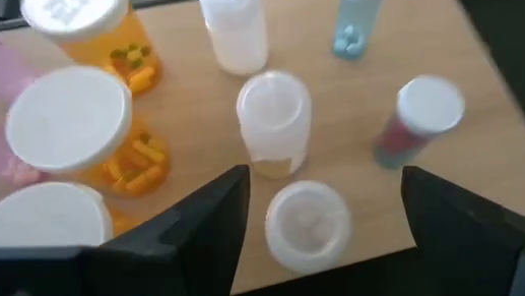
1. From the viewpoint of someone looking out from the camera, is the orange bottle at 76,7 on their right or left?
left
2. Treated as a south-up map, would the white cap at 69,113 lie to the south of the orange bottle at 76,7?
no
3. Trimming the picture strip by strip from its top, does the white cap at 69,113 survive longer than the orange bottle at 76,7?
yes
